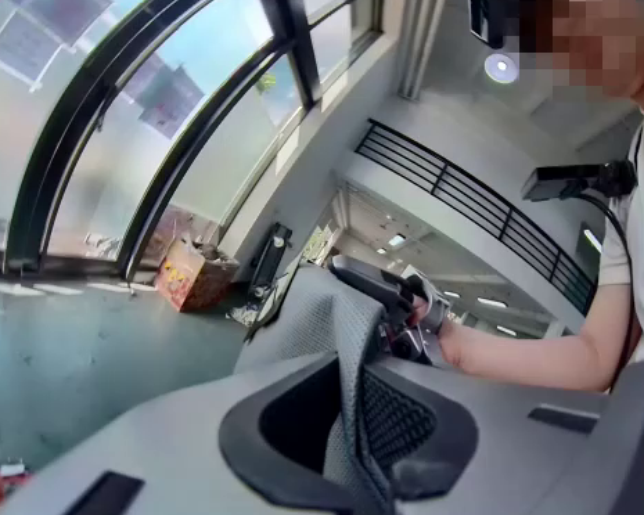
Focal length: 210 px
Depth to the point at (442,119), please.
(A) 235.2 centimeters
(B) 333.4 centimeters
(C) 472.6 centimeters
B
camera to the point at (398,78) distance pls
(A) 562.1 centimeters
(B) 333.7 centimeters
B
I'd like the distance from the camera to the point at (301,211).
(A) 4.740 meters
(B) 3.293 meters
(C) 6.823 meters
B
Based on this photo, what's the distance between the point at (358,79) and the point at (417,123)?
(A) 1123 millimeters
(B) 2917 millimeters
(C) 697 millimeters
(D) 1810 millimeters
D
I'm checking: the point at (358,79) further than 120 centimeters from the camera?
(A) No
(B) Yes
B
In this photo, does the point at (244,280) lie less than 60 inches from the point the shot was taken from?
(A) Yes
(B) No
B
